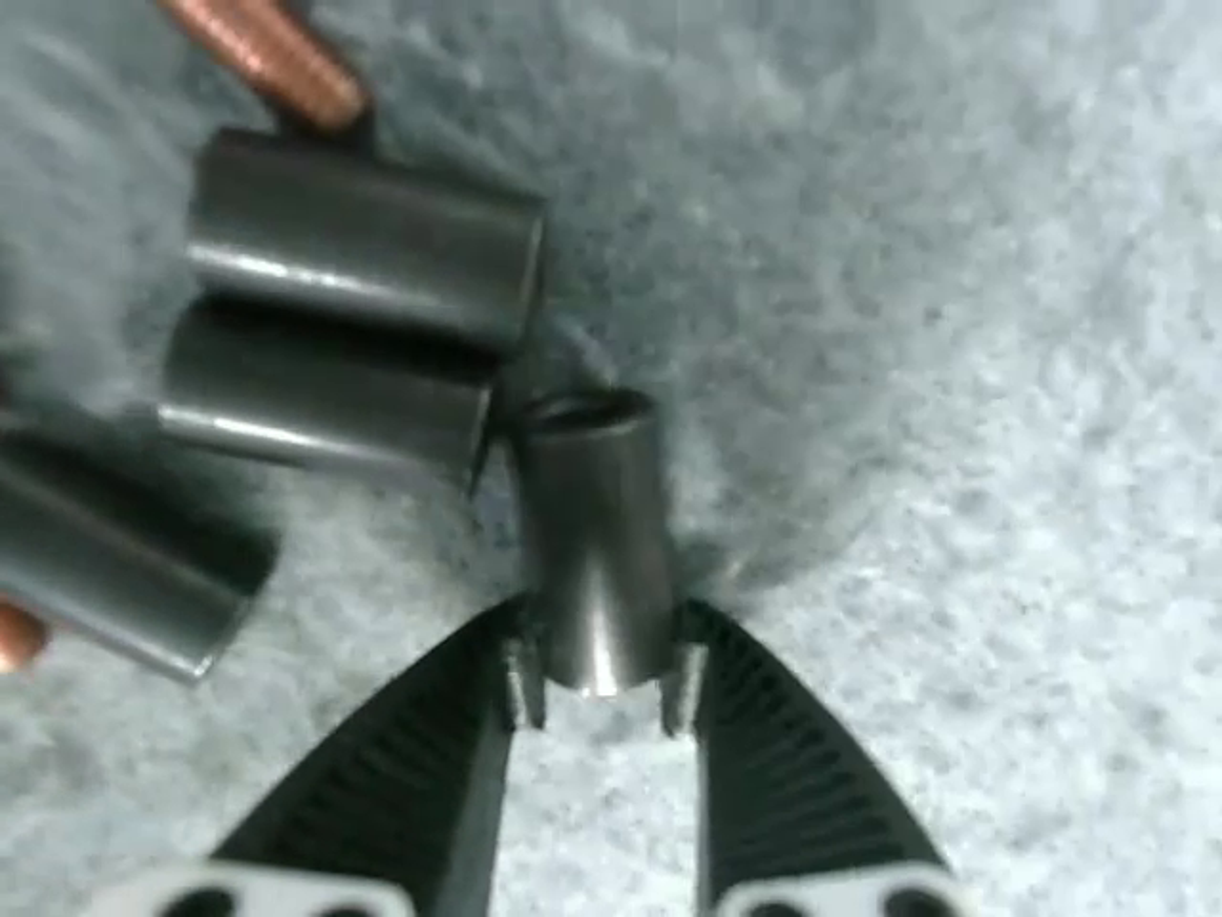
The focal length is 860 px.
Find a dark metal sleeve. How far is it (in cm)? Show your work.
Position in the image: (316, 228)
Edges: (195, 201), (538, 278)
Apparent span = sqrt((538 - 195)^2 + (278 - 201)^2) = 352 px
Actual span: about 3.4 cm
Depth = focal length * actual span / apparent span = 860 * 3.4 / 352 = 8.3 cm
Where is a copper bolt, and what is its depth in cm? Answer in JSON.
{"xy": [256, 37], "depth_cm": 8.5}
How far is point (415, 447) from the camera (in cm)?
9.4
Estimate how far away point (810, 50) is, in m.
0.091
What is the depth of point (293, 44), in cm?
8.6
